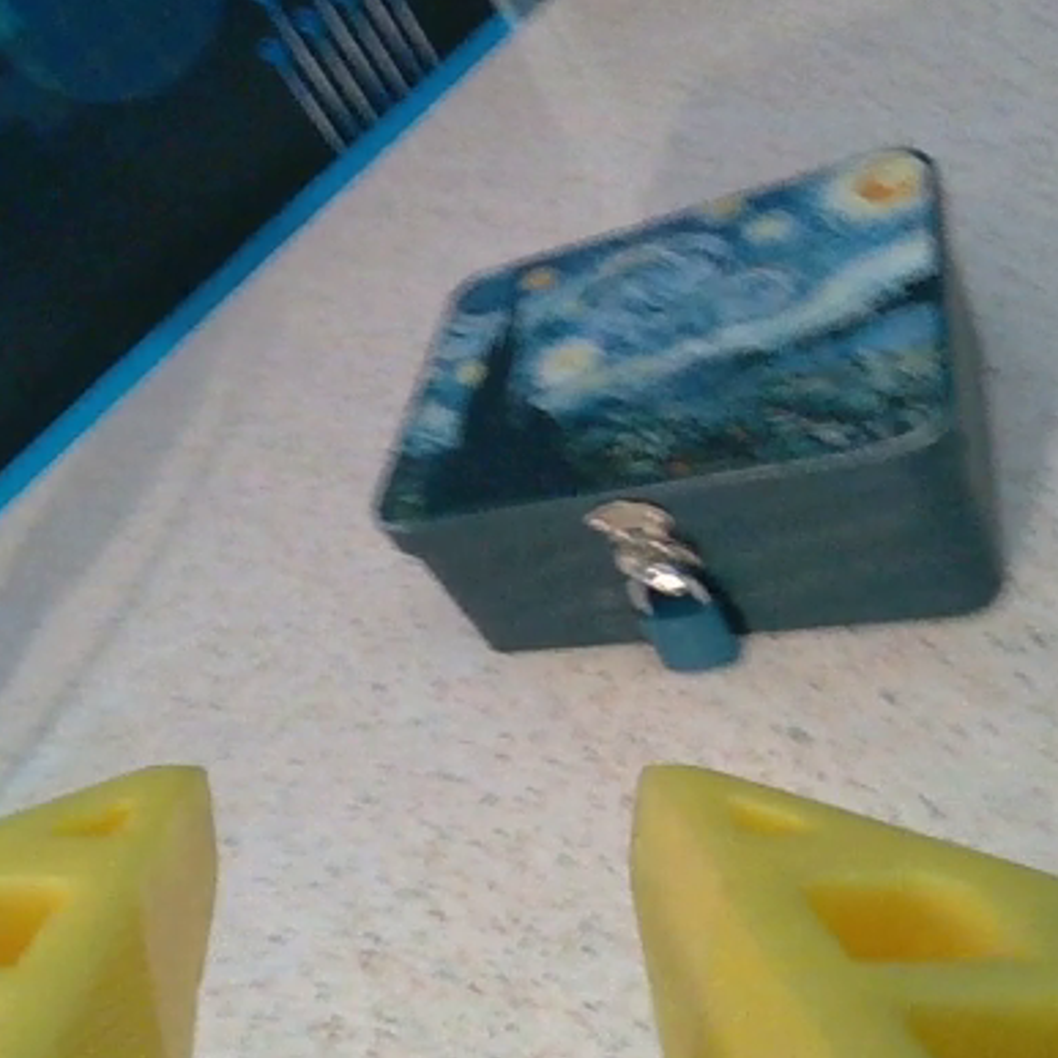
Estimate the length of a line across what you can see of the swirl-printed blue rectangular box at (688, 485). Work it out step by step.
Real size ≈ 15.1 cm
Opposite edges: (634, 227), (726, 660)
Apparent size = √((726 − 634)² + (660 − 227)²) = 443 px
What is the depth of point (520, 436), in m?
0.333
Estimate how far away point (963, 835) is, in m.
0.257
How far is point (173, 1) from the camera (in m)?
0.759
